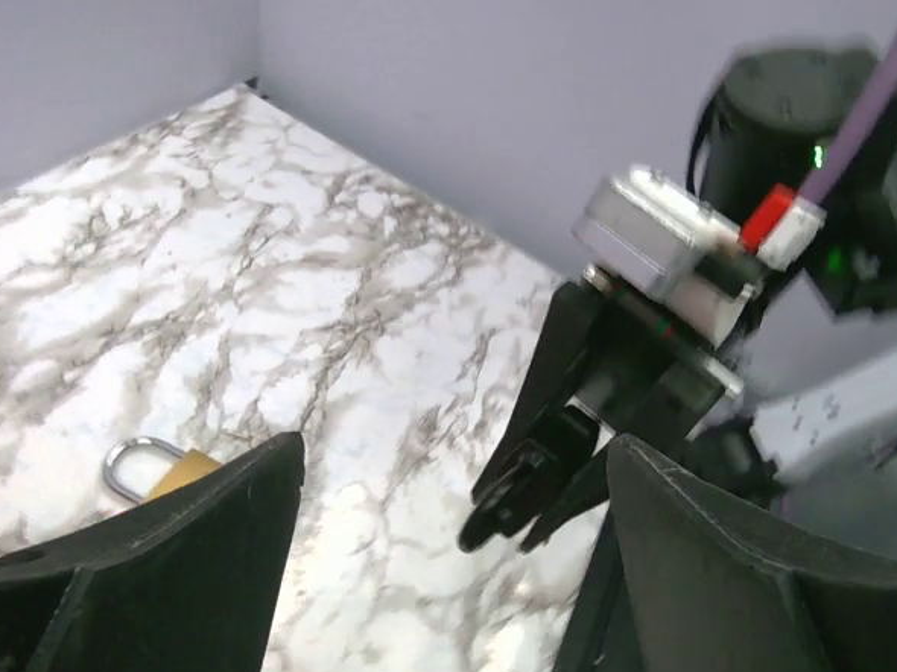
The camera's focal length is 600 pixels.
Q: In gripper-forward terms, how far away is the brass padlock from the tips? Use millimetres. A rough figure will do. Digits only.
A: 177
Q: Should the jaws be shifted right to match up with the brass padlock?
A: no
